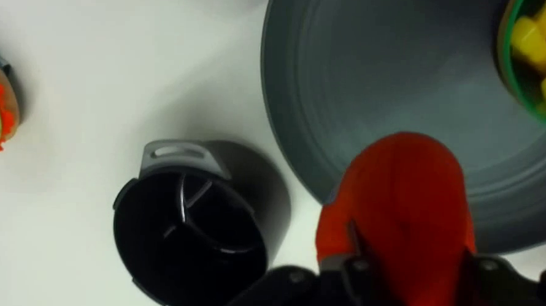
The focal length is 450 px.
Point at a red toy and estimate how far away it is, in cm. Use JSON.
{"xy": [400, 198], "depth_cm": 14.6}
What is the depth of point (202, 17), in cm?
32.3
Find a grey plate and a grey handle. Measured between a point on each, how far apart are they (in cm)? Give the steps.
Grey plate: at (378, 39), depth ≈ 30.0 cm
Grey handle: at (165, 152), depth ≈ 29.3 cm
Difference across the image ≈ 15.9 cm
Depth difference = 30.0 − 29.3 = 0.7 cm
Distance = √(difference across the image² + depth difference²) = √(15.9² + 0.7²) = 15.9 cm
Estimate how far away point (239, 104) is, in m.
0.343
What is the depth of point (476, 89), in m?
0.301
